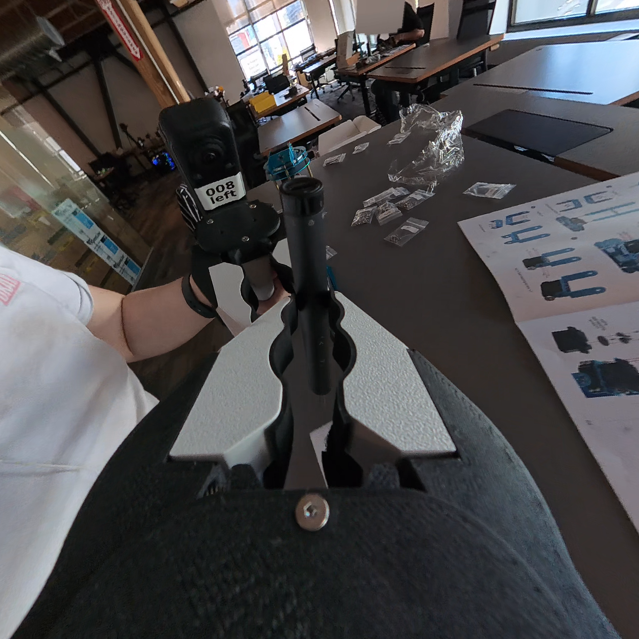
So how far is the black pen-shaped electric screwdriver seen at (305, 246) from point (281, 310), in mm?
28 mm.
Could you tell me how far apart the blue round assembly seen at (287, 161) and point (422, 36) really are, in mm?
4302 mm.
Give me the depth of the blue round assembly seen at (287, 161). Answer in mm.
674 mm.
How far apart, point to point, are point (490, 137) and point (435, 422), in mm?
714 mm.
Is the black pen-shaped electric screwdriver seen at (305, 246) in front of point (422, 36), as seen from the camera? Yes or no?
Yes.
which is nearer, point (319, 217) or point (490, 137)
Point (319, 217).
